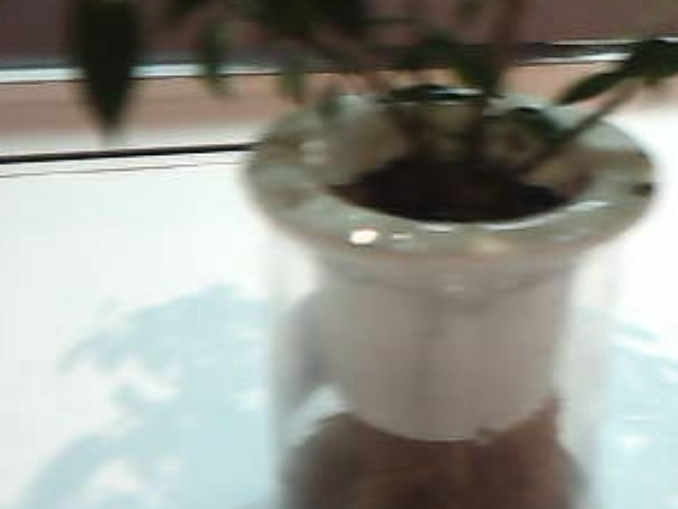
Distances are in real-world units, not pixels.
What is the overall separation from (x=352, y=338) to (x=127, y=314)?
227mm

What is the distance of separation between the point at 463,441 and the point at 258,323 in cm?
19.7

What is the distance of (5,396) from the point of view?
1.378 ft

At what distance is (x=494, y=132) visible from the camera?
0.27 metres

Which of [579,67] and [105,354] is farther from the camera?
[579,67]

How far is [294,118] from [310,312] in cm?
5.6

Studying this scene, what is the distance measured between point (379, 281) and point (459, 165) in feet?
0.16

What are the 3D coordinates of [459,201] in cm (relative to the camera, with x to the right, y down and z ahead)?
(3.2, -1.4, 27.1)

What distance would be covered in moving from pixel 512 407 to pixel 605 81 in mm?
92

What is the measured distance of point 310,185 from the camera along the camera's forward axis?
10.06 inches

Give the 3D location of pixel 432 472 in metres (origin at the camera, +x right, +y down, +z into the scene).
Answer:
(0.026, 0.060, 0.279)

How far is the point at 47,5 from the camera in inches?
27.22

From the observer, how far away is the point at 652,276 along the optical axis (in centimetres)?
48.1

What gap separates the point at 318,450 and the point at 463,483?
4.3 cm

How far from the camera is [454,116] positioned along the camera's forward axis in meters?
0.27

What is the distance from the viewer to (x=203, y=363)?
0.43 metres

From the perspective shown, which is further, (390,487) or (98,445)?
(98,445)

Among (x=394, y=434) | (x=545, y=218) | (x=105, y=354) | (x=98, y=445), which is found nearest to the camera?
(x=545, y=218)

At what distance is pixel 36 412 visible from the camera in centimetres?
41.0

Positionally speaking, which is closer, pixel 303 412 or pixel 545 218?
pixel 545 218

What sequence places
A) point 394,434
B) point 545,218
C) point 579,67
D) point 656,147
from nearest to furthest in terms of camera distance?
point 545,218 < point 394,434 < point 656,147 < point 579,67

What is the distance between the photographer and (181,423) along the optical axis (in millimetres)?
400

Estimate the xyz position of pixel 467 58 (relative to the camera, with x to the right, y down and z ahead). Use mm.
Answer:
(30, -46, 231)
